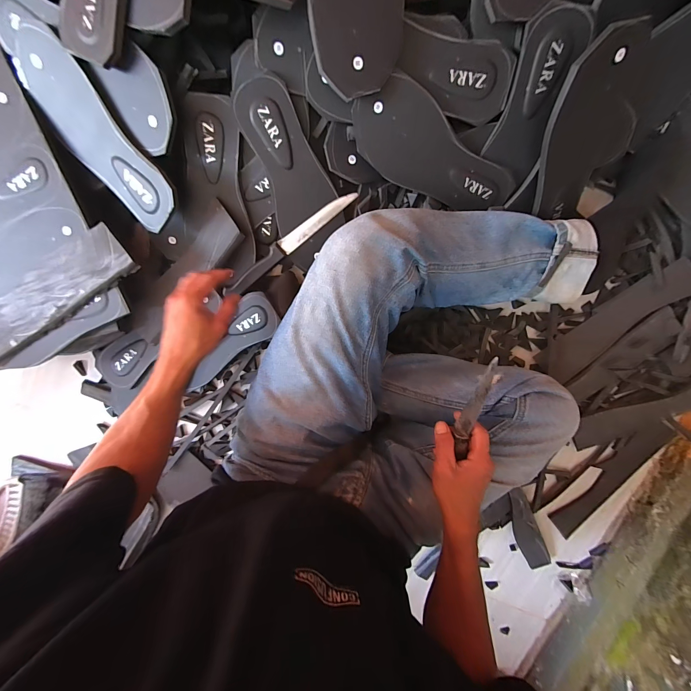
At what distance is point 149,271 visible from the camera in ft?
1.562

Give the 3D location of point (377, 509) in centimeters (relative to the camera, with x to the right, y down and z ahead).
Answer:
(4.2, 21.9, 39.5)

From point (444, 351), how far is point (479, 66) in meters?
0.377

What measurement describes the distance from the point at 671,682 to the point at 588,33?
0.928 m

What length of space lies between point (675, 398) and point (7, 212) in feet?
3.473

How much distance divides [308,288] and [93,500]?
0.897 ft

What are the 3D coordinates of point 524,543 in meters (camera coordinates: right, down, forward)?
(0.340, 0.378, 0.563)

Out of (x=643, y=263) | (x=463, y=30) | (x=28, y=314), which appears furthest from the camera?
(x=643, y=263)

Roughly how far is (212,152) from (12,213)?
0.286 metres

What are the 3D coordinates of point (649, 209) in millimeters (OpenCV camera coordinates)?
(472, -212, 459)

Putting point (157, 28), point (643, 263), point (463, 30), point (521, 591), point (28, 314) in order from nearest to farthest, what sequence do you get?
point (157, 28), point (463, 30), point (28, 314), point (643, 263), point (521, 591)

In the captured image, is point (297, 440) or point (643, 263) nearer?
point (297, 440)

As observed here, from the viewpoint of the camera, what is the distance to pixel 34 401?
1.826ft

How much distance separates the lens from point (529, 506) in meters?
0.538

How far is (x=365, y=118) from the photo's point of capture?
38.1 centimetres

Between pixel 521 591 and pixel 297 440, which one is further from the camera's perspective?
pixel 521 591

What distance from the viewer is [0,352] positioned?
0.419 metres

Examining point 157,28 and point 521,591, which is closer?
point 157,28

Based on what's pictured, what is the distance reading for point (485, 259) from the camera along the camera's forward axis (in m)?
0.389

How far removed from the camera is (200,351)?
358 mm

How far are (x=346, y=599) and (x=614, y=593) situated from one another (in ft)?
2.111

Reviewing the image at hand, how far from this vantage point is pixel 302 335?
13.83 inches

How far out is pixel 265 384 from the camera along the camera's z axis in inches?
15.13
